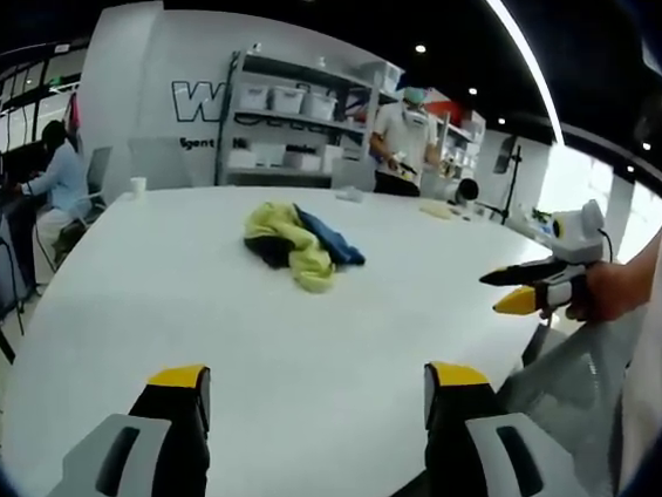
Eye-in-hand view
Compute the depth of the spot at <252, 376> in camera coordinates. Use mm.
239 millimetres
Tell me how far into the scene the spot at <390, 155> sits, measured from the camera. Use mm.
1481 millimetres
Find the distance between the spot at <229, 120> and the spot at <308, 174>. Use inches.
38.3 inches
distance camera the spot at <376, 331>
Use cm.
35.1 centimetres
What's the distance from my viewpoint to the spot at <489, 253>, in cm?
83.2 centimetres
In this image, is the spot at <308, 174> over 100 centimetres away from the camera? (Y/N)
Y
